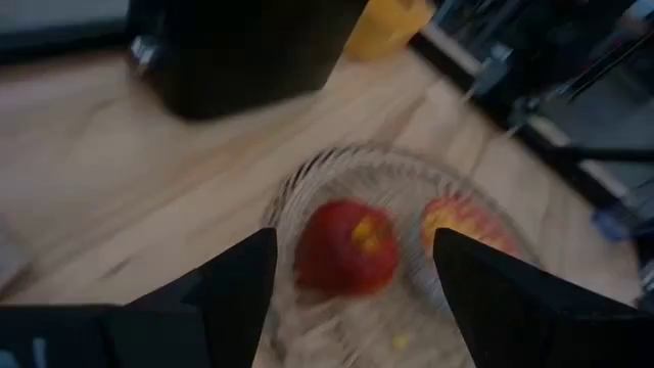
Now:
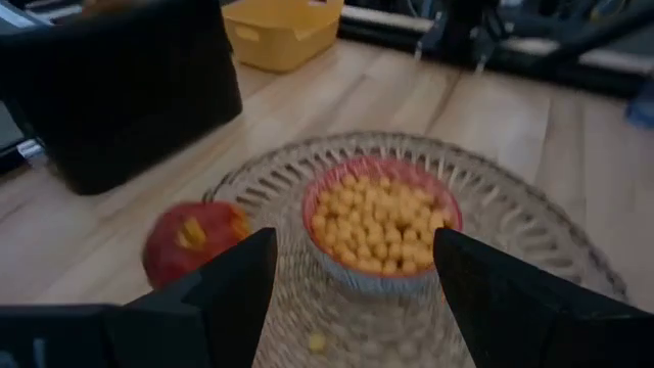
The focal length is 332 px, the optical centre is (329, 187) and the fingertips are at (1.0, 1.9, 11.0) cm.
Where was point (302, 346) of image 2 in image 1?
[384, 342]
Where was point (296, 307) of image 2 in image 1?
[382, 307]
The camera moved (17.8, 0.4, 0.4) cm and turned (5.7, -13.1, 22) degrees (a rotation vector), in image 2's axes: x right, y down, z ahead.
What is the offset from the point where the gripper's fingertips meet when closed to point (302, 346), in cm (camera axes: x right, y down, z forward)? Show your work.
In image 1: (384, 342)
Lens distortion: small
With the camera's turn undone = (384, 342) rotated by (-5.7, 13.1, -22) degrees = (541, 347)
Shift in x = 541 − 302 = 239 px
Pixels from centre = 541 − 329 = 212 px
Depth = (focal length × move right − pixels from centre × move ahead) ÷ shift = (332 × 17.8 − 212 × 0.4) ÷ 239 = (5909.6 − 84.8) ÷ 239 = 5824.8 ÷ 239 = 24.4 cm
Right of the camera = (x − centre x) × depth ÷ focal length = (302 − 329) × 24.4 ÷ 332 = -2.0 cm
Down from the camera = (y − centre y) × depth ÷ focal length = (346 − 187) × 24.4 ÷ 332 = 11.7 cm
From the fingertips = (right, down, depth) − fingertips = (-2.0, 11.7, 24.4) − (1.0, 1.9, 11.0) = (-3.0, 9.8, 13.4) cm
If I closed now, would that point be between the fingertips? no
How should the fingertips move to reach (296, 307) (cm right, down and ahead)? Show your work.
In image 1: (382, 307)
Lens distortion: small
With the camera's turn undone = (382, 307) rotated by (-5.7, 13.1, -22) degrees = (521, 309)
Shift in x = 521 − 296 = 225 px
Pixels from centre = 521 − 329 = 192 px
Depth = (focal length × move right − pixels from centre × move ahead) ÷ shift = (332 × 17.8 − 192 × 0.4) ÷ 225 = (5909.6 − 76.8) ÷ 225 = 5832.8 ÷ 225 = 25.9 cm
Right of the camera = (x − centre x) × depth ÷ focal length = (296 − 329) × 25.9 ÷ 332 = -2.6 cm
Down from the camera = (y − centre y) × depth ÷ focal length = (307 − 187) × 25.9 ÷ 332 = 9.4 cm
From the fingertips = (right, down, depth) − fingertips = (-2.6, 9.4, 25.9) − (1.0, 1.9, 11.0) = (-3.6, 7.5, 14.9) cm
If I closed now, would that point be between the fingertips? no
